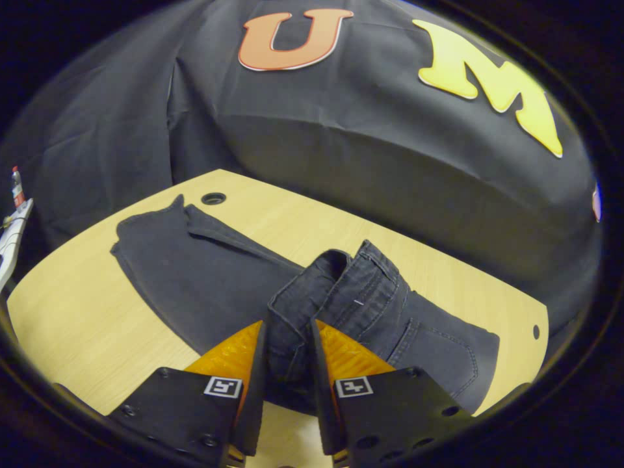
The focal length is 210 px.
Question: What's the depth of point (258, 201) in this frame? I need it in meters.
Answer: Roughly 0.43 meters.

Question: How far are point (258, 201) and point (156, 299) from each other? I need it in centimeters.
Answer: Roughly 31 centimeters.

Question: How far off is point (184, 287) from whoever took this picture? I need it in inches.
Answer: It's about 8 inches away.

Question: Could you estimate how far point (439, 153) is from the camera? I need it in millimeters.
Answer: It's roughly 296 millimeters from the lens.

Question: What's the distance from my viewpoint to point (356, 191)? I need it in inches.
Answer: Maybe 17 inches.

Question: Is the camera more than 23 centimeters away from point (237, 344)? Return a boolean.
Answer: false

